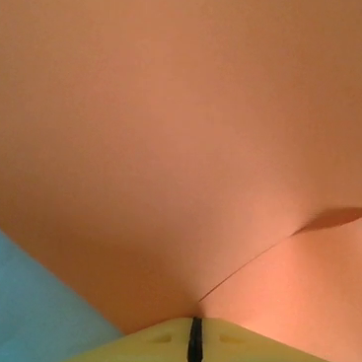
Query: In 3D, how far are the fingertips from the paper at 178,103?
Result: Close to 5.6 centimeters.
